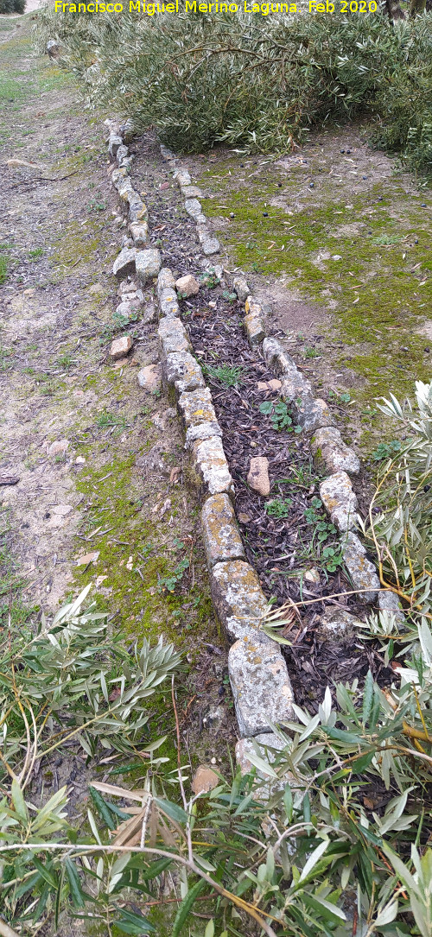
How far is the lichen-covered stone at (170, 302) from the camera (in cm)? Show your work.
Opposite edges: (166, 288), (171, 317)
Physical span ≈ 21.1 cm
Apparent span = √((171 − 166)² + (317 − 288)²) = 29 px
Focal length ≈ 540 px
Depth = focal length × physical span / apparent span = 540 × 21.1 / 29 = 392.9 cm
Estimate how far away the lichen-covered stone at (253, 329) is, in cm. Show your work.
Opposite edges: (249, 314), (257, 346)
Physical span ≈ 21.9 cm
Apparent span = √((257 − 249)² + (346 − 314)²) = 33 px
Depth = focal length × physical span / apparent span = 540 × 21.9 / 33 = 358.4 cm
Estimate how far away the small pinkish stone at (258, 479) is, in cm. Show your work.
Opposite edges: (259, 456), (261, 495)
Physical span ≈ 19.6 cm
Apparent span = √((261 − 259)² + (495 − 456)²) = 39 px
Depth = focal length × physical span / apparent span = 540 × 19.6 / 39 = 271.4 cm
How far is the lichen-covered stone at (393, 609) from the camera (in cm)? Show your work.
Opposite edges: (387, 590), (399, 628)
Physical span ≈ 15.6 cm
Apparent span = √((399 − 387)² + (628 − 590)²) = 40 px
Depth = focal length × physical span / apparent span = 540 × 15.6 / 40 = 210.6 cm
